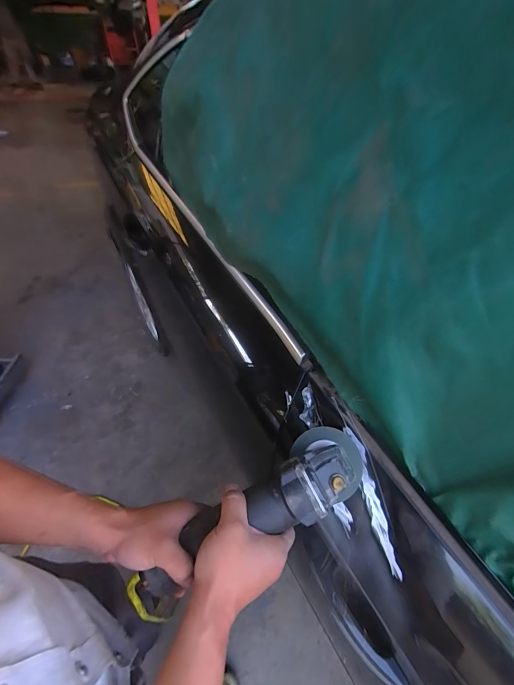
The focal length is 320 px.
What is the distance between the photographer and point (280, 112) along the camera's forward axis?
1.670ft

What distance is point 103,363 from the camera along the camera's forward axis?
65.65 inches

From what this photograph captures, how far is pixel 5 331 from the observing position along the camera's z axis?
5.702 feet

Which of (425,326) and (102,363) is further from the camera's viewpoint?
(102,363)

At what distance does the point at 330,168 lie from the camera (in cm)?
44.0

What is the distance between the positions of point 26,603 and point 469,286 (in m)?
0.463

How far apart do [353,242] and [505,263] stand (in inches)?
6.04

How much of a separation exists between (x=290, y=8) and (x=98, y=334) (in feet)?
5.381

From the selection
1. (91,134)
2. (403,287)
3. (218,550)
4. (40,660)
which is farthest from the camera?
(91,134)

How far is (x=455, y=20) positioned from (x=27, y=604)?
685mm

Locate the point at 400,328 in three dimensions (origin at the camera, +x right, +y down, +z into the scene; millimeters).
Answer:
(158, -15, 353)

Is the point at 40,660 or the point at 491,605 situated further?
the point at 491,605

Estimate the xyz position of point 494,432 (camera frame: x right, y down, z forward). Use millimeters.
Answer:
(239, 90, 324)

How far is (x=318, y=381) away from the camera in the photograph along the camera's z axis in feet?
1.632

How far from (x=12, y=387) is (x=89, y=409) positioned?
1.304 feet

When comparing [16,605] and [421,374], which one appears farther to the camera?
[421,374]

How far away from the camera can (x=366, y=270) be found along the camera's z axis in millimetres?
373

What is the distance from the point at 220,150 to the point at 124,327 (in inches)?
55.88

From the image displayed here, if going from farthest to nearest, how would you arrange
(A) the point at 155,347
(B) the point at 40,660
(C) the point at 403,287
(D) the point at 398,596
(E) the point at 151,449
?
(A) the point at 155,347 → (E) the point at 151,449 → (D) the point at 398,596 → (C) the point at 403,287 → (B) the point at 40,660

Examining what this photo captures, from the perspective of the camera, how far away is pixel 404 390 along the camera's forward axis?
1.233 ft

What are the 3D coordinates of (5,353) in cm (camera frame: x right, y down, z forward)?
(-125.3, 5.5, 160.8)

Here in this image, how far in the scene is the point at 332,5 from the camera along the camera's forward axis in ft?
1.483

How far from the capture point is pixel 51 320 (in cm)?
184.1
